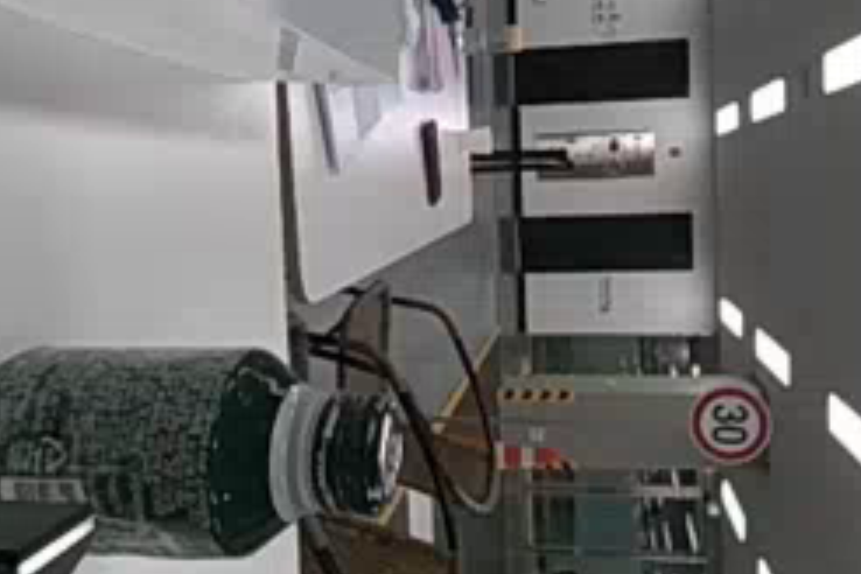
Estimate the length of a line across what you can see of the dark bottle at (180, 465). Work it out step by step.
True size ≈ 6.3 cm
Opposite edges: (180, 351), (180, 558)
Apparent size = 558 - 351 = 207 px
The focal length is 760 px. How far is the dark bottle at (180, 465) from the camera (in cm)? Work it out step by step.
Distance = focal length · true size / apparent size = 760 · 6.3 / 207 = 23.1 cm
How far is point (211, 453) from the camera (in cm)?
22.2
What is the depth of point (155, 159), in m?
0.36
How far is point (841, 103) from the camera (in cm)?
489.0
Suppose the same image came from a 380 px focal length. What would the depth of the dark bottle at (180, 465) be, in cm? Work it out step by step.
Distance = focal length · true size / apparent size = 380 · 6.3 / 207 = 11.6 cm
